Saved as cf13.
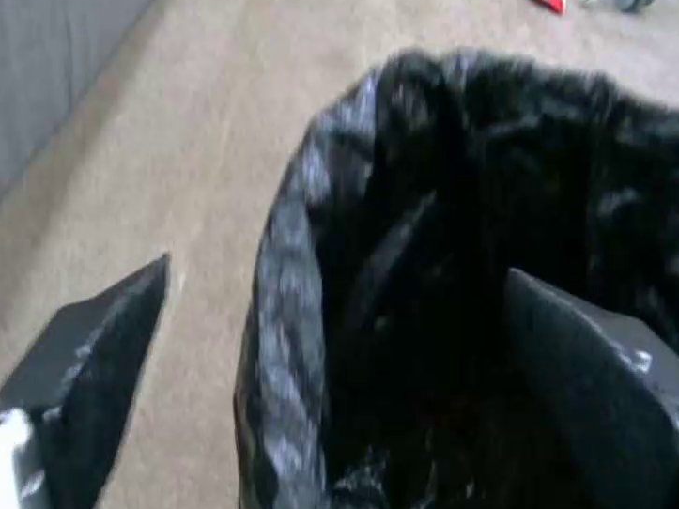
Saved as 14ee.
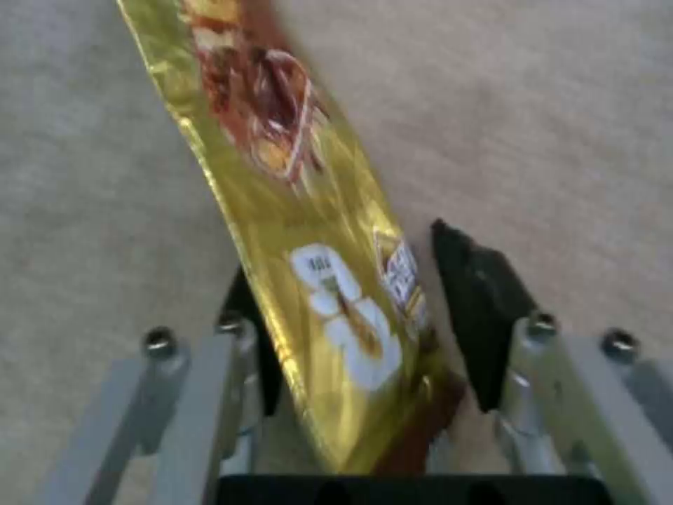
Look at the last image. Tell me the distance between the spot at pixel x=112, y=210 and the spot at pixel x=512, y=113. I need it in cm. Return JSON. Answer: {"result_cm": 16.5}
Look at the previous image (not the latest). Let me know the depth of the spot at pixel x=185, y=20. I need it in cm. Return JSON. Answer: {"result_cm": 72.1}
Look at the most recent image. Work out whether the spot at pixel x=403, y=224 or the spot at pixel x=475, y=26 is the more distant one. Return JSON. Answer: {"result": "spot at pixel x=475, y=26"}
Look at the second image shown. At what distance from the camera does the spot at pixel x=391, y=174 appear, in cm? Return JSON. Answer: {"result_cm": 13.7}
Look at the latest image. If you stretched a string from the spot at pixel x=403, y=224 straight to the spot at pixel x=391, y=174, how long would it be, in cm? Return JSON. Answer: {"result_cm": 1.7}
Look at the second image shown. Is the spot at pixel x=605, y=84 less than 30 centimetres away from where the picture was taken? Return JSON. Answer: {"result": true}
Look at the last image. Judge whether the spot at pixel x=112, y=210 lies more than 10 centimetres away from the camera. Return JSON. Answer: {"result": true}
